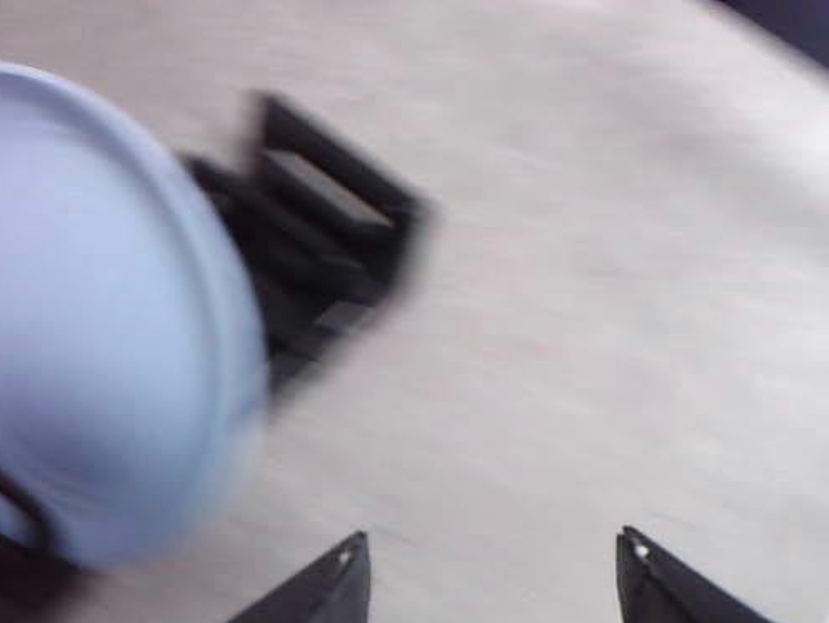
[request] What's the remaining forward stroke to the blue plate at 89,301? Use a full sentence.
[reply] The blue plate at 89,301 lies ahead of the gripper tips, along the gripper axis, by 17.4 cm.
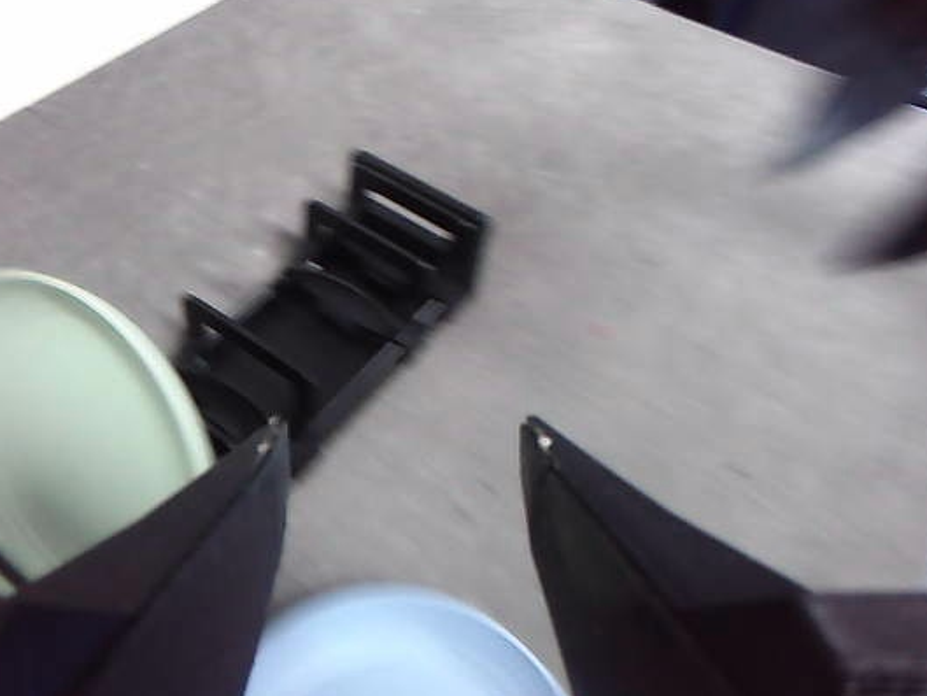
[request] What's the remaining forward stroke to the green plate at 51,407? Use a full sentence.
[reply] The green plate at 51,407 lies ahead of the gripper tips, along the gripper axis, by 24.1 cm.
